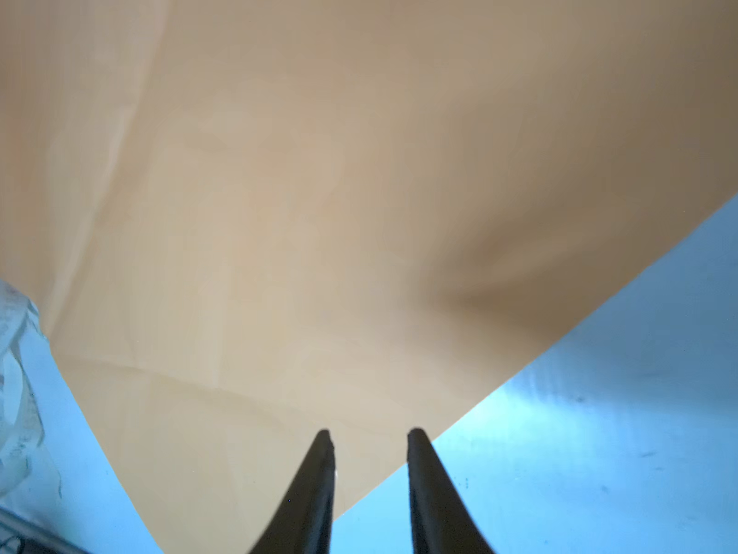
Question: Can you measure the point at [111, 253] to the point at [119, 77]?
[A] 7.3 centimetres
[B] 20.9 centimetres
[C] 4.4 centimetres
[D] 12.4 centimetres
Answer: D

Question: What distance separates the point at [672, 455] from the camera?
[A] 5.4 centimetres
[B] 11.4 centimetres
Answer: B

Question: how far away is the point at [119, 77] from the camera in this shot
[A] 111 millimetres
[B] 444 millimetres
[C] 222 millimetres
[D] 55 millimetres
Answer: C

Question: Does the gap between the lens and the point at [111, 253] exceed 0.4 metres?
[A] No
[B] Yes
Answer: A

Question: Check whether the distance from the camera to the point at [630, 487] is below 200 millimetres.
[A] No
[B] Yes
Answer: B

